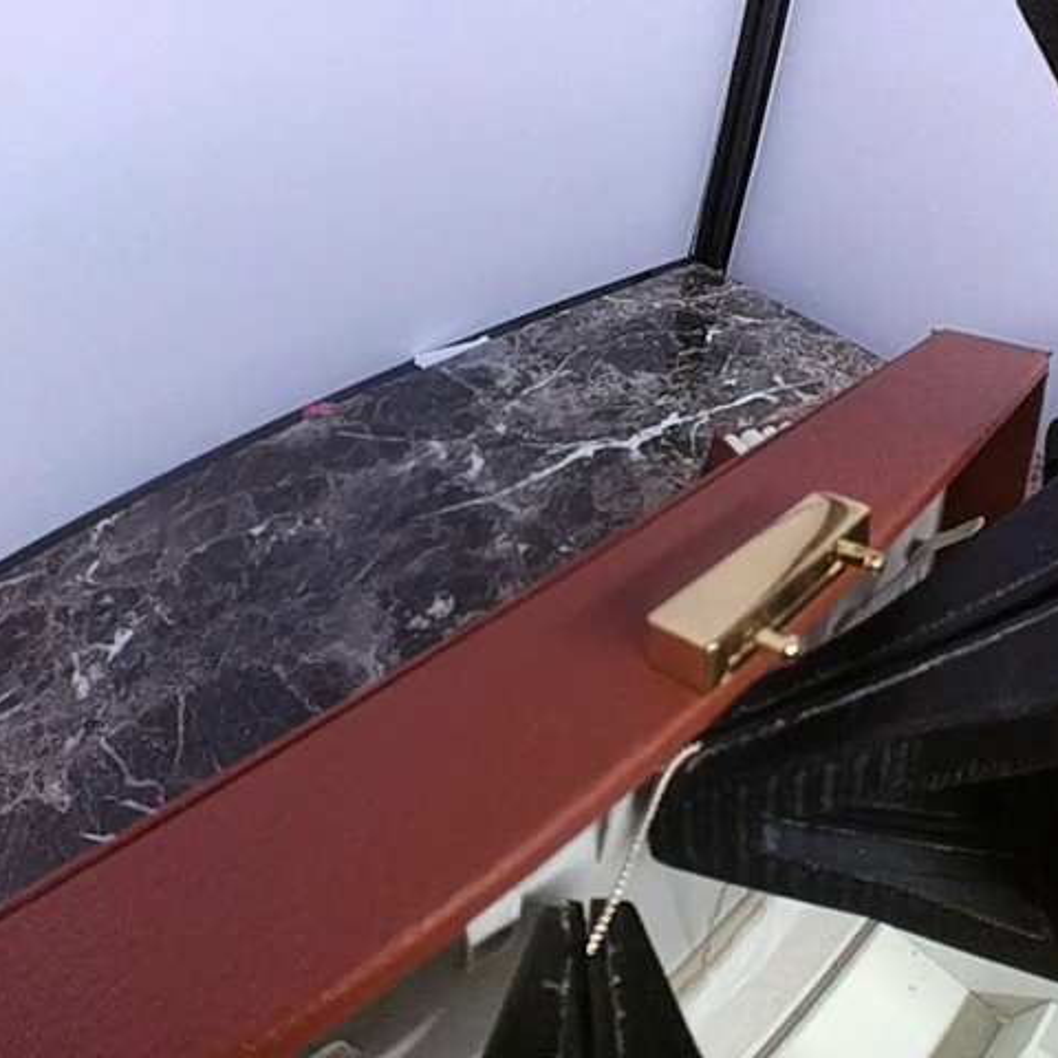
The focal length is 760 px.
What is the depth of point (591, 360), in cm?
53.1
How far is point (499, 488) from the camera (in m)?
0.42
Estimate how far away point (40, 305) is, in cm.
30.4
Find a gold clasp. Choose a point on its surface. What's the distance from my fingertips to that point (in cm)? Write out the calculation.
Where the fingertips would meet: pixel (589, 932), depth ~ 9.2 cm
Gold clasp: pixel (730, 616), depth ~ 7.9 cm
Ahead = object depth - fingertip depth = 7.9 - 9.2 = -1.3 cm
Right of the fingertips ~ 1.4 cm
Down from the fingertips ~ -4.5 cm
Distance = sqrt(ahead**2 + right**2 + down**2) = sqrt((-1.3)**2 + 1.4**2 + (-4.5)**2) = 4.9 cm
